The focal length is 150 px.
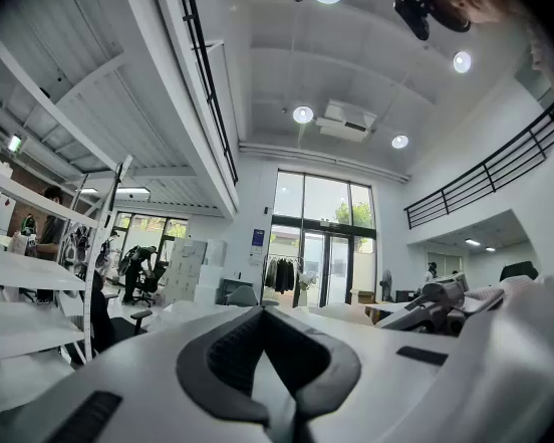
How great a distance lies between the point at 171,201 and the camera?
3.933 meters

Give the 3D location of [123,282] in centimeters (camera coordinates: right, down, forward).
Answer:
(-460.6, 179.5, 306.4)

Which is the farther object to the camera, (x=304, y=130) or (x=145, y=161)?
(x=304, y=130)

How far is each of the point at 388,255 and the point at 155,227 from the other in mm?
7691

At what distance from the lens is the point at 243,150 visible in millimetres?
4730

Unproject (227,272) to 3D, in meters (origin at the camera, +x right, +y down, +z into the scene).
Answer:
(-1.283, 1.332, 3.677)

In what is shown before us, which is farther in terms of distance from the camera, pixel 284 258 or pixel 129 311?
pixel 284 258

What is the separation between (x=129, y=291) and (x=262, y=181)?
15.356 feet

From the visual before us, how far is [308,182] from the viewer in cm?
514.9

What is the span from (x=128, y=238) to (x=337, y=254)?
7.010 meters

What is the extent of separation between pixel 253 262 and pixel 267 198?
75.73 inches

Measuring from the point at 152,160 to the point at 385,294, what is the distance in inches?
254.28

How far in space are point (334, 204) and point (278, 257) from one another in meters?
2.619

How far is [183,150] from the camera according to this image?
1.676m

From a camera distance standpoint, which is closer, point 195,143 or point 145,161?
point 195,143

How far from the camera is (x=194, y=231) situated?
12.962 ft

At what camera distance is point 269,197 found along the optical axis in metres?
4.542

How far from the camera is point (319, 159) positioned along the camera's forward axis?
4.812 m

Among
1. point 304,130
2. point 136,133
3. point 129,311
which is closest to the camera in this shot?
point 136,133

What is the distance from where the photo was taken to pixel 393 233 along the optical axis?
181.09 inches

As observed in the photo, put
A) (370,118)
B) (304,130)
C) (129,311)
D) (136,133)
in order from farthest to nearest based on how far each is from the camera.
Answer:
(304,130) > (370,118) > (129,311) > (136,133)

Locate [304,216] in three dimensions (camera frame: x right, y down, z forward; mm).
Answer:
(851, -158, 4691)

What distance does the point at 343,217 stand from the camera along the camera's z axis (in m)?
4.871
